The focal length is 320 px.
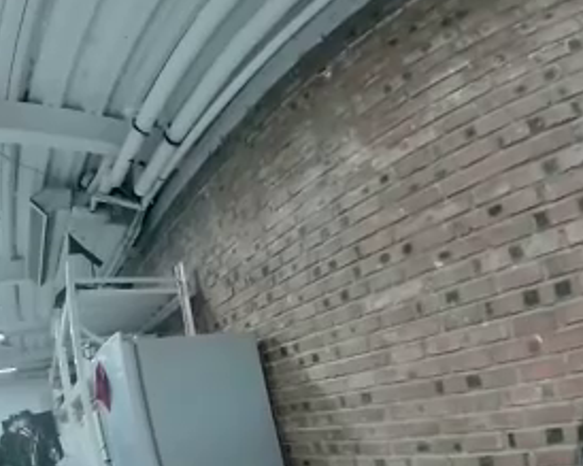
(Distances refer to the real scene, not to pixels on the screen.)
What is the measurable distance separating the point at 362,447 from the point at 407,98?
1149 millimetres

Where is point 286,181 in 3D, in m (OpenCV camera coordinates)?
(-0.022, -0.206, 1.356)

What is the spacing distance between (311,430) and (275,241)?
0.776m

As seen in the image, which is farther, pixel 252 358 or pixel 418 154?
pixel 252 358

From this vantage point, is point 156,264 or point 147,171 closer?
point 147,171

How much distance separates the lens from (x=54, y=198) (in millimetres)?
2045

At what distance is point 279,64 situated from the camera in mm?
1486

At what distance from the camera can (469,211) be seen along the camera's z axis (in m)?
0.804

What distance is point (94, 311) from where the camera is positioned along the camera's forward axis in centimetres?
160.1

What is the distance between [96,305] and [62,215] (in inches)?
37.04

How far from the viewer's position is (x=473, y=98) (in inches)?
33.42

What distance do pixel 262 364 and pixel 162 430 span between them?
1.801 ft

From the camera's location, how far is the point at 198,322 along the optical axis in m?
1.751

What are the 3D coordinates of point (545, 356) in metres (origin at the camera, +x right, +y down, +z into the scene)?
(0.600, 0.249, 0.581)

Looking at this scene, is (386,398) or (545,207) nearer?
(545,207)

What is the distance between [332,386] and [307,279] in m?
0.402

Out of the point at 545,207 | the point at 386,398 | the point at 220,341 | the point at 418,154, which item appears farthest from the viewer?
the point at 220,341

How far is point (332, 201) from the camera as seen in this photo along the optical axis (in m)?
1.157

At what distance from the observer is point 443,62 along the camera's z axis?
935 millimetres

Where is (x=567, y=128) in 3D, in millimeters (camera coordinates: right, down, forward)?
(644, -308, 655)

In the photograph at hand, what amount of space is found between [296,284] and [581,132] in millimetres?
1008

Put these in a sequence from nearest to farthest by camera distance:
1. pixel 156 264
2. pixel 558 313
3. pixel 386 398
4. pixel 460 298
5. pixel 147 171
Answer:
1. pixel 558 313
2. pixel 460 298
3. pixel 386 398
4. pixel 147 171
5. pixel 156 264

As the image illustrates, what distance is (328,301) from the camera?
1097mm
